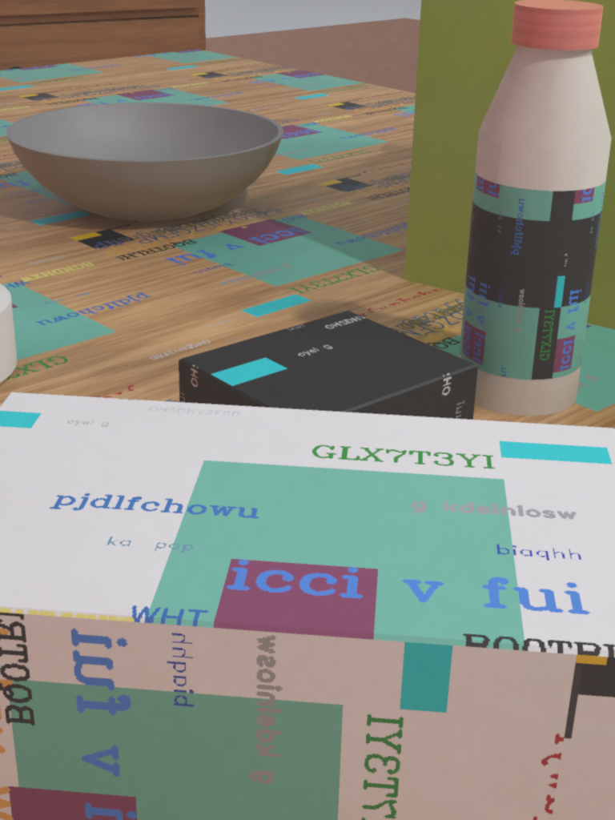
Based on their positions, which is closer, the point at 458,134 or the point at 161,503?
the point at 161,503

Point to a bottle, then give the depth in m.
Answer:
(536,213), 0.406 m

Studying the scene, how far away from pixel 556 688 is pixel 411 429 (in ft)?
0.293

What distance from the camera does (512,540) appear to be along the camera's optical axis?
23.8 centimetres

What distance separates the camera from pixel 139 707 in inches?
8.66

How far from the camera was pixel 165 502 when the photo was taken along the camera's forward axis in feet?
0.817

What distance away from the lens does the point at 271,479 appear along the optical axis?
259 mm

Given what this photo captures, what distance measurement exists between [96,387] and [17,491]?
0.204 meters

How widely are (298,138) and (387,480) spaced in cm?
64.0

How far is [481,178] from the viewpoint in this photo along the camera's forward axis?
1.367 ft

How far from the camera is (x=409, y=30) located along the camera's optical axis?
6.013m

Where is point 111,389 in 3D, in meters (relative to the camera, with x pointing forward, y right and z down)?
(0.453, -0.076, -0.008)

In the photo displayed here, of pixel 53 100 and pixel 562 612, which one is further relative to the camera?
pixel 53 100

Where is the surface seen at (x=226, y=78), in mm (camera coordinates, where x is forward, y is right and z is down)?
(1085, -76, -310)

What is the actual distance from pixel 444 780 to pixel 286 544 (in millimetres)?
55

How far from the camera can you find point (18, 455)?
267 millimetres

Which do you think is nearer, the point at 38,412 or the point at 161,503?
the point at 161,503

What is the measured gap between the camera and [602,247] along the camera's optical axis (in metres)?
0.513
